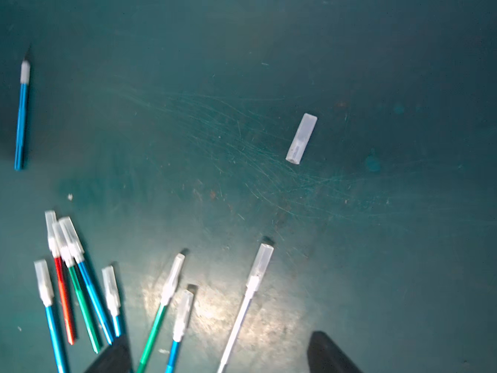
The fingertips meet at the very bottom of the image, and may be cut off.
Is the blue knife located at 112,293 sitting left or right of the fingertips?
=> left
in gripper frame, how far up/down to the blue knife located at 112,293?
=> down 10.6cm
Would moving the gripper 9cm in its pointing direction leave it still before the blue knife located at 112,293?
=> yes
